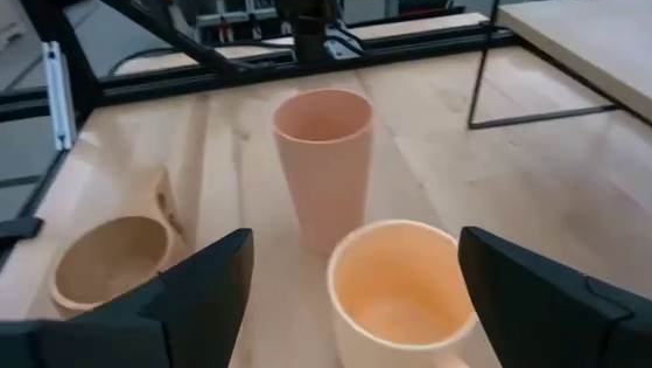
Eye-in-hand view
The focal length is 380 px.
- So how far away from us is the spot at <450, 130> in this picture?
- The depth is 47.9 centimetres.
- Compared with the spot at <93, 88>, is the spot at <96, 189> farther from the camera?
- no
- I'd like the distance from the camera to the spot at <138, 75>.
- I'd say 61.9 centimetres.
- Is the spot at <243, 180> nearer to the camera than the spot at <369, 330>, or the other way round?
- That's the spot at <369, 330>.
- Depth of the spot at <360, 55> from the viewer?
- The depth is 62.3 centimetres.
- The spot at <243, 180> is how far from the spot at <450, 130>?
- That's roughly 26.5 centimetres.
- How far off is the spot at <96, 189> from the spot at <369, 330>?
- Somewhere around 35.2 centimetres.
